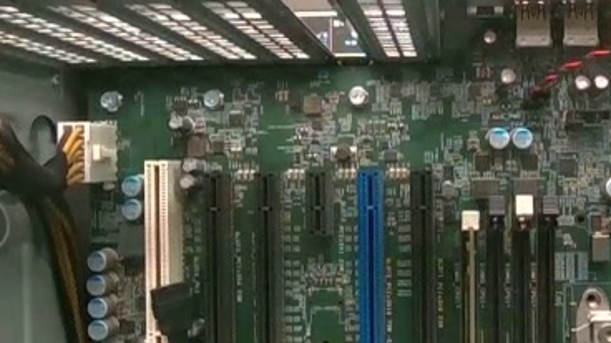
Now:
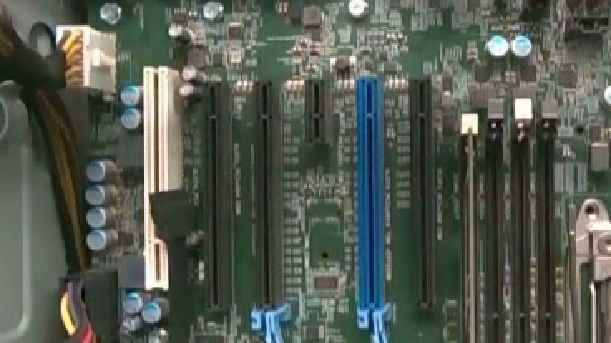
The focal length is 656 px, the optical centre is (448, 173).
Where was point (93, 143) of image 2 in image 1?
[94, 230]
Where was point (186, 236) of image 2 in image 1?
[188, 328]
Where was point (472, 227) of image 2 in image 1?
[473, 317]
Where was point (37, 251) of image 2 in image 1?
out of view
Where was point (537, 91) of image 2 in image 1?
[538, 180]
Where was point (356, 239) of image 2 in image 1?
[357, 328]
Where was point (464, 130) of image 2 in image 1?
[465, 226]
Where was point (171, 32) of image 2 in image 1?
[172, 123]
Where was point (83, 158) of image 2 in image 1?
[84, 246]
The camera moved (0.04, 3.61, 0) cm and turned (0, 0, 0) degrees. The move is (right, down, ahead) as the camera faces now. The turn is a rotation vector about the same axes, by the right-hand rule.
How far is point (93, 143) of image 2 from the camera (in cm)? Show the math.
Same point in image 1: (94, 230)
Lens distortion: small
With the camera's turn undone = (94, 230) rotated by (0, 0, 0) degrees = (94, 230)
Disparity in y = 230 − 143 = 87 px
Pixels from centre = 230 − 173 = 57 px
Depth = (focal length × move down − pixels from centre × move ahead) ÷ disparity = (656 × 3.61 − 57 × 0) ÷ 87 = (2368.16 − 0) ÷ 87 = 2368.16 ÷ 87 = 27.2 cm
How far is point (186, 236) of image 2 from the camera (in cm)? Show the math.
Same point in image 1: (188, 328)
Lens distortion: small
With the camera's turn undone = (188, 328) rotated by (0, 0, 0) degrees = (188, 328)
Disparity in y = 328 − 236 = 92 px
Pixels from centre = 328 − 173 = 155 px
Depth = (focal length × move down − pixels from centre × move ahead) ÷ disparity = (656 × 3.61 − 155 × 0) ÷ 92 = (2368.16 − 0) ÷ 92 = 2368.16 ÷ 92 = 25.7 cm
